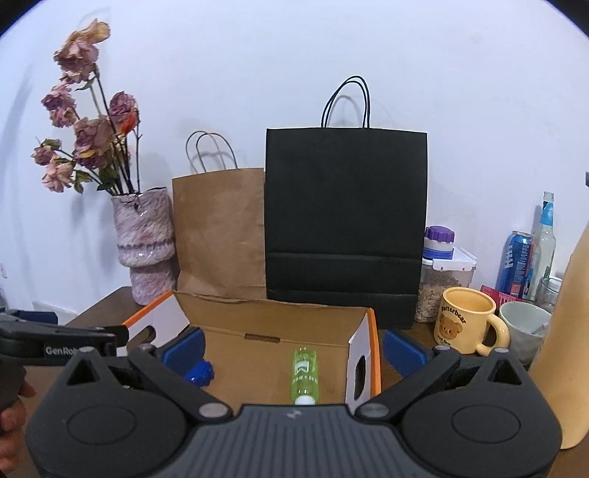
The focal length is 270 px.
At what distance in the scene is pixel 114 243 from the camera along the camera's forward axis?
0.627 metres

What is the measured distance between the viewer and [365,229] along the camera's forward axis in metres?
0.410

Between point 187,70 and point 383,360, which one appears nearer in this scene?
point 383,360

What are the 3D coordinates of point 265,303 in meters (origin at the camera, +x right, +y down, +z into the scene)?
(-0.046, 0.056, 0.407)

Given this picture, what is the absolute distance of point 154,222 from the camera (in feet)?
1.583

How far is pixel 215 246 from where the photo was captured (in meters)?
0.501

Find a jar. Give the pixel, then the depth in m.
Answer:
(440,282), 0.424 m

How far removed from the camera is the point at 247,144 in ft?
1.643

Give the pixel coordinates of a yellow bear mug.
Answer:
(465, 320)

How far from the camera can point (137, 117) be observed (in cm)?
31.0

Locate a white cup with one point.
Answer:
(524, 327)

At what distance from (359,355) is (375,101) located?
17.57 inches

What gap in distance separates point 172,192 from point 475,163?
0.633m

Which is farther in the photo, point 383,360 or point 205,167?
point 205,167

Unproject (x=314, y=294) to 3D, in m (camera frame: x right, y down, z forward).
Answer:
(0.031, 0.048, 0.454)

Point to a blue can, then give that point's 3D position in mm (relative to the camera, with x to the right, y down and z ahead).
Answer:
(516,263), at (467, -6, 441)

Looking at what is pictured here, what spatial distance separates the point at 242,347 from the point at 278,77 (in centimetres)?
50.2

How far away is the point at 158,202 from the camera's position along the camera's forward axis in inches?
18.99

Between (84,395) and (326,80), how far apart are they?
56.0cm

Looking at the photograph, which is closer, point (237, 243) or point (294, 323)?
point (294, 323)

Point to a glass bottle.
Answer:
(546, 242)

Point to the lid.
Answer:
[200,371]

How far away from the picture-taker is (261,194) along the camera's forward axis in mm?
476
